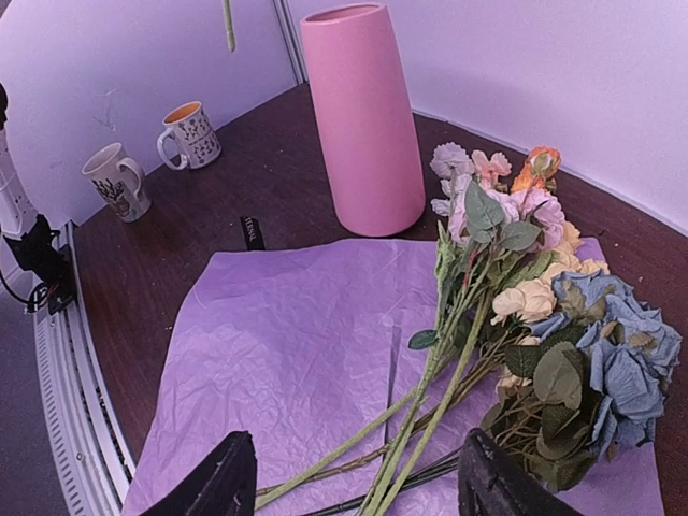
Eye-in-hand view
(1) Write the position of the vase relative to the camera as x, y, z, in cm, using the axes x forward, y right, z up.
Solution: (35.4, 1.8, 12.7)
